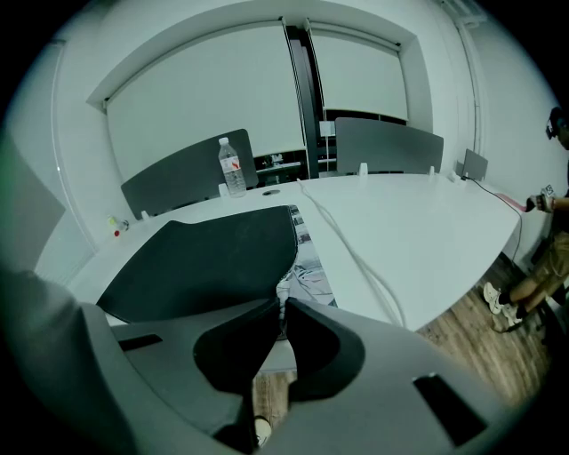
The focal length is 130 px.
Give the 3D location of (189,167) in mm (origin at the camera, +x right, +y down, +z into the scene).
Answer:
(-402, -269, 478)

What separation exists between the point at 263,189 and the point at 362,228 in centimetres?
41.9

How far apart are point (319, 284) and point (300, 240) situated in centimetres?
8.7

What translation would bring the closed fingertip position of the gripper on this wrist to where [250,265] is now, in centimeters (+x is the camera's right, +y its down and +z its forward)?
(-3.8, -0.6, 6.7)

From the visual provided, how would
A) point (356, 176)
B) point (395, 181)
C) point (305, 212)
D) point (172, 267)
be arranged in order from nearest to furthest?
1. point (172, 267)
2. point (305, 212)
3. point (395, 181)
4. point (356, 176)

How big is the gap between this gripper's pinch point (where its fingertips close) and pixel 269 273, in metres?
0.05

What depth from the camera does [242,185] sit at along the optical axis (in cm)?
49.2

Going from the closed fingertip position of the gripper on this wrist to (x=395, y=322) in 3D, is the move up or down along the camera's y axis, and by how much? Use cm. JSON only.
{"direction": "down", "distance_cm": 3.4}

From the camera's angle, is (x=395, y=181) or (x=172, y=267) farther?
(x=395, y=181)

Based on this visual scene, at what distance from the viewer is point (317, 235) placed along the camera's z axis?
0.730 feet

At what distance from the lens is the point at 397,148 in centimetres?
48.2

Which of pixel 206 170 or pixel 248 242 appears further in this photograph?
pixel 206 170

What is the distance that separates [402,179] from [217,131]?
91.1 centimetres

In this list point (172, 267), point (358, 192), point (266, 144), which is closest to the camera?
point (172, 267)

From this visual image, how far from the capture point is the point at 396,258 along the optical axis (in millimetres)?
151

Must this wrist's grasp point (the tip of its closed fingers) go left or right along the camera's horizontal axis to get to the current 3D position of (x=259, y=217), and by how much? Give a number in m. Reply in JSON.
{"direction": "left", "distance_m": 0.046}

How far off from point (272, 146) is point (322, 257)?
0.67m

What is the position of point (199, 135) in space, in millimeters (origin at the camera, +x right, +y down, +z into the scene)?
(-440, -496, 550)

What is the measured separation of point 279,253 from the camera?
18.5cm

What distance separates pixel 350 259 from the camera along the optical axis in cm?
16.9

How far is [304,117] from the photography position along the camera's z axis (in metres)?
0.58

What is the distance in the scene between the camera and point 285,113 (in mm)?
555

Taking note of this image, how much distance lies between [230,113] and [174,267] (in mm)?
732

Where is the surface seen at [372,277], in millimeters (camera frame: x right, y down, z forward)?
(104, 56, 138)

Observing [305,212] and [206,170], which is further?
[206,170]

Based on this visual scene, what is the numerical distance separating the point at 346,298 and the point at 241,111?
819 mm

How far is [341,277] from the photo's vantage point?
14.8 cm
